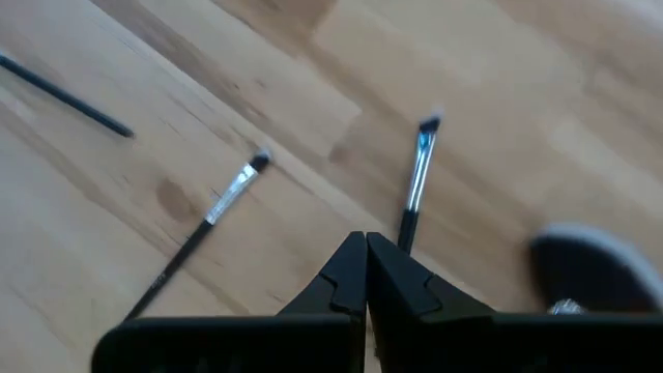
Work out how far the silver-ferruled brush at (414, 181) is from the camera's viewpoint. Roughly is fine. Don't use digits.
one hundred eighty-three millimetres
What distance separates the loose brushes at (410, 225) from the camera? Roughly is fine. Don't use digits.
one hundred eighty-one millimetres
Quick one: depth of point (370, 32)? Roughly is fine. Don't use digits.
one hundred ninety millimetres
